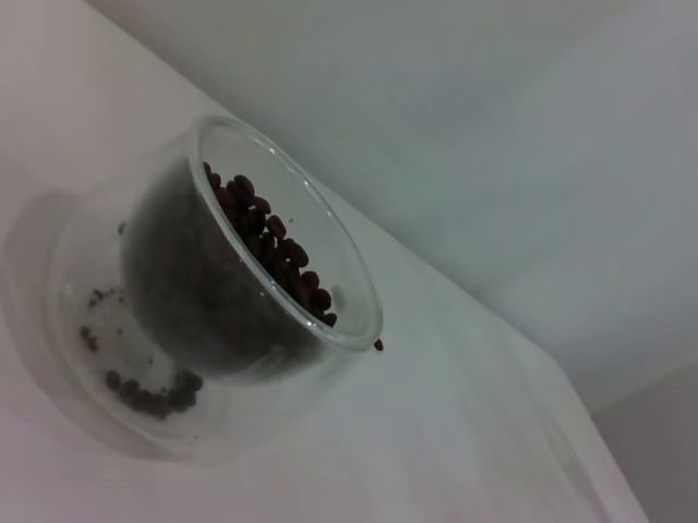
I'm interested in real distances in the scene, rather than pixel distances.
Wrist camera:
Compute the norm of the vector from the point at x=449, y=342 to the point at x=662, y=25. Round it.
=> 30 cm
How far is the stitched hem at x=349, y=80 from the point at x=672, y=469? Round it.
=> There isn't a stitched hem in this view.
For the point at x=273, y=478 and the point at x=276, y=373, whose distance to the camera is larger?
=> The point at x=273, y=478
